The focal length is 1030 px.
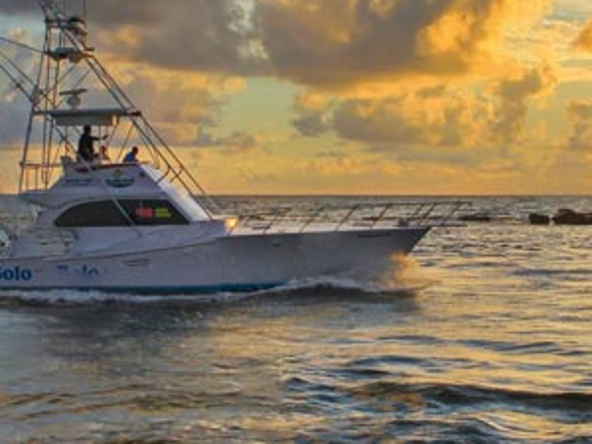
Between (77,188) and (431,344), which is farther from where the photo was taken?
(77,188)

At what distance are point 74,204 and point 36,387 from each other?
10201mm

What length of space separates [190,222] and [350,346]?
7538 millimetres

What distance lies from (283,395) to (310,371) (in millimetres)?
1723

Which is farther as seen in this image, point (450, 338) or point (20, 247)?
point (20, 247)

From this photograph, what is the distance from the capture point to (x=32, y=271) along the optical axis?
960 inches

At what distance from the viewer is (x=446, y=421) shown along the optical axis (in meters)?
11.5

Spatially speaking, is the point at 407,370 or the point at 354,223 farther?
the point at 354,223

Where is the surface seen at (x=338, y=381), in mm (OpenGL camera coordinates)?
(600, -2137, -14102)

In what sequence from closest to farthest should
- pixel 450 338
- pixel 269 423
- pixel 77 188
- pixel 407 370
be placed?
pixel 269 423 < pixel 407 370 < pixel 450 338 < pixel 77 188

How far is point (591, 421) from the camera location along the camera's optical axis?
11.2 meters

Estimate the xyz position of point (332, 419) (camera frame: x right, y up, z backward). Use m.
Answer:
(0.44, -2.20, -11.78)

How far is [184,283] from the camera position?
77.4ft

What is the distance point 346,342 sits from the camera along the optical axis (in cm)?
1774

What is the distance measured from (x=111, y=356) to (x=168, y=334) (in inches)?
88.8

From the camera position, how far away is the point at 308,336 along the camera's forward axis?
18.4 meters

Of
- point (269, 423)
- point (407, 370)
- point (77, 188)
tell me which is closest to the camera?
point (269, 423)

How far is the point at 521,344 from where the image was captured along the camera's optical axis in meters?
17.3

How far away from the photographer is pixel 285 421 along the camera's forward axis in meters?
11.7

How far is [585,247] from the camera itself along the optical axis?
43981 millimetres

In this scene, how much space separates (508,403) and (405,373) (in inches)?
96.6

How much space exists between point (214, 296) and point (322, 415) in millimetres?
11808

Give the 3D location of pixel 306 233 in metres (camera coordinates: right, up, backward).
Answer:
(0.29, -0.26, -23.61)
